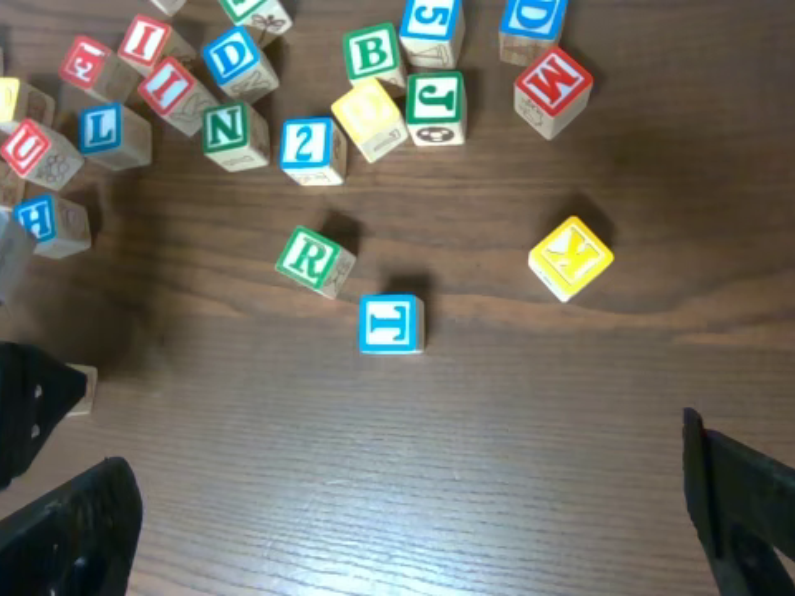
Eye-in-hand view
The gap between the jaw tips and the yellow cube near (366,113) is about 24.7 cm.
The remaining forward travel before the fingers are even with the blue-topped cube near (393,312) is 18.2 cm.
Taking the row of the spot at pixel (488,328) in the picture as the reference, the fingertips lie below it.
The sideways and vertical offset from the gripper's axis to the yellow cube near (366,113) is 1.9 cm left and 3.9 cm up.
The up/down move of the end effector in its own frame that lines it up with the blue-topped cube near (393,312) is 5.4 cm down.
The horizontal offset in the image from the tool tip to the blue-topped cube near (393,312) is 0.3 cm left.
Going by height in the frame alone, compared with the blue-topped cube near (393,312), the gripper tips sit lower.
